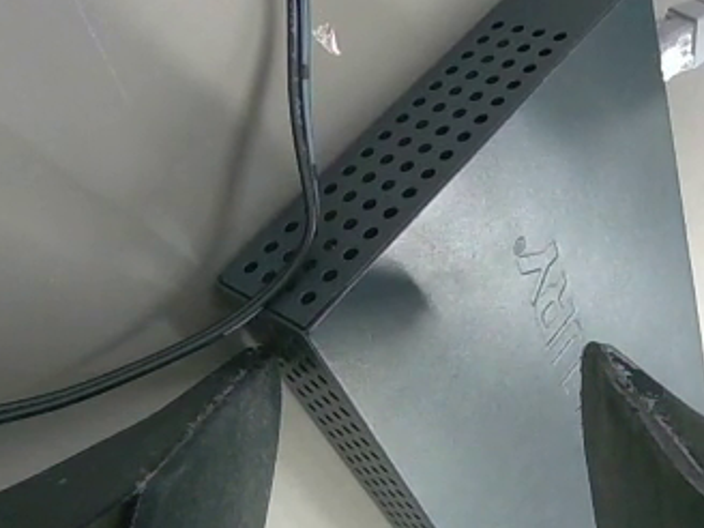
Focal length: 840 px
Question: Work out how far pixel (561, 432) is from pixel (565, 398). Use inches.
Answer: 0.4 inches

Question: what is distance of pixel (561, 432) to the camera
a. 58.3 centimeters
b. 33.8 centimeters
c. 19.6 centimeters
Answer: c.

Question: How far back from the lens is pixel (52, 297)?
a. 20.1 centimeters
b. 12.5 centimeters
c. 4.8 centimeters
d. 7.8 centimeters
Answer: b.

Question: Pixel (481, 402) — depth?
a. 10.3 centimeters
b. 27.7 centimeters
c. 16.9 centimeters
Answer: c.

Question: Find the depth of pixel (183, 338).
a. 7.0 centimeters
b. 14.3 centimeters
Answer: b.

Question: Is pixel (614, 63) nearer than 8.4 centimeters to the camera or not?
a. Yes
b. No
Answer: b.

